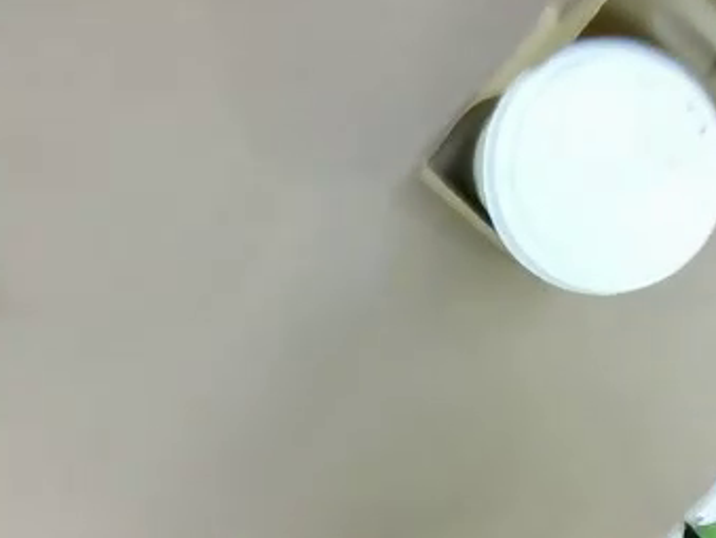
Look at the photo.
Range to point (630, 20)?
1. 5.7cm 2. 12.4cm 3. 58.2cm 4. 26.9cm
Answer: 4
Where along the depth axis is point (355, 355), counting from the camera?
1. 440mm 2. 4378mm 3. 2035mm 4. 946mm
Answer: 1
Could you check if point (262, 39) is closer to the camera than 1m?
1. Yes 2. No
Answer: 1
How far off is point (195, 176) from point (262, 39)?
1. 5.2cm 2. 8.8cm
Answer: 2
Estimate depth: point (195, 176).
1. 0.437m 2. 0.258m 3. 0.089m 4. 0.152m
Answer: 1
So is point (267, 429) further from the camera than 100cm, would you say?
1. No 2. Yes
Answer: 1
